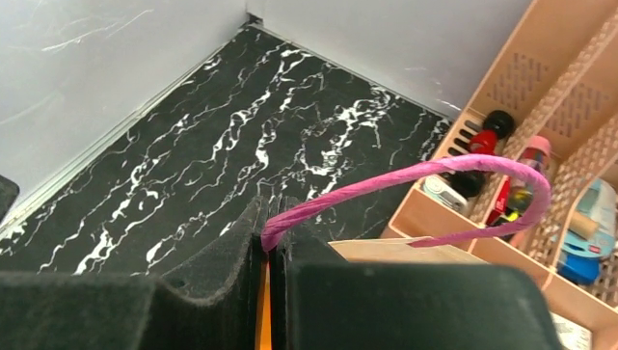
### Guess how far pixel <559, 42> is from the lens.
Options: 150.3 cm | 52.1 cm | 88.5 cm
52.1 cm

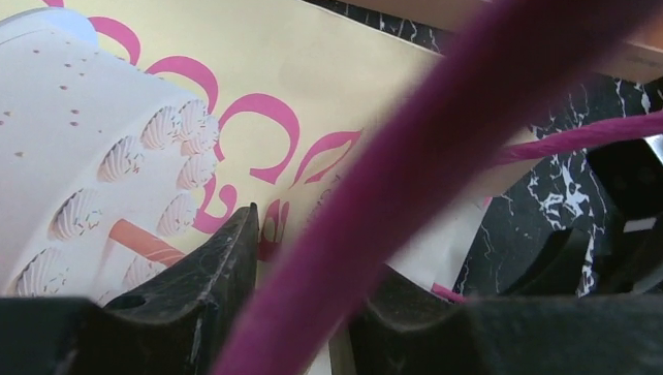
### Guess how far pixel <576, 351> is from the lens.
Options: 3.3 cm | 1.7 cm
3.3 cm

